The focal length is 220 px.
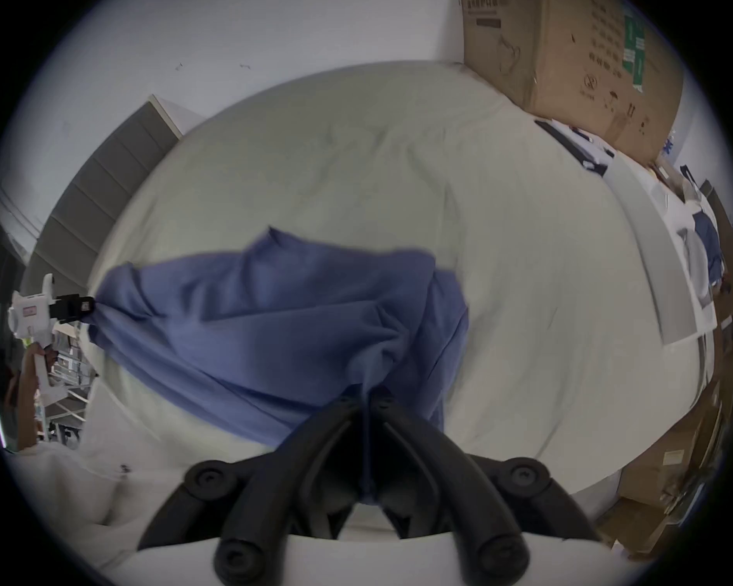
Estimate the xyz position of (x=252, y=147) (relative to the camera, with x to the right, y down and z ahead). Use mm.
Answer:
(-215, -276, 323)

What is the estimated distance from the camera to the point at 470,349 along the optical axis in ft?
0.451

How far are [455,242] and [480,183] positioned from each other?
0.091m

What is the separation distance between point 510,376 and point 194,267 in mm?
336

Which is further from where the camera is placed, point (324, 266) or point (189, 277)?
point (189, 277)

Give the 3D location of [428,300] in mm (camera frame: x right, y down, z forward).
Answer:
(46, 5, 159)

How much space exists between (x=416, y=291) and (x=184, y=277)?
0.265 meters

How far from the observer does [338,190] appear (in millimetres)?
217

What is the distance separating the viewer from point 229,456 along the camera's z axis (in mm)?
128

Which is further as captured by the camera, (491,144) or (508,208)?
(491,144)

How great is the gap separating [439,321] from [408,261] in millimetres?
53

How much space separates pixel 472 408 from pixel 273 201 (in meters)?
0.278

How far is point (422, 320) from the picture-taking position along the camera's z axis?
155 mm

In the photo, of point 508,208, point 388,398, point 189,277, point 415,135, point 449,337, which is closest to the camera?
point 388,398

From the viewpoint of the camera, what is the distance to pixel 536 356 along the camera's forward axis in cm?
12.6

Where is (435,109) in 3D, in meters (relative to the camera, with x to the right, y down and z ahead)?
(0.118, -0.312, 0.279)

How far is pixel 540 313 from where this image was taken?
0.449 feet

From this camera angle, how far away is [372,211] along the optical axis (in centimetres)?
19.9

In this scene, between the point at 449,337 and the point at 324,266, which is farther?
the point at 324,266

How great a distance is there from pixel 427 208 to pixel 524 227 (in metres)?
0.097

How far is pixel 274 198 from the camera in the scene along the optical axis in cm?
23.3

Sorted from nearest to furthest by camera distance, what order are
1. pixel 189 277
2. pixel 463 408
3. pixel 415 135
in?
pixel 463 408 → pixel 189 277 → pixel 415 135

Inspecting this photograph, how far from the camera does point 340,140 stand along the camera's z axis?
0.265m
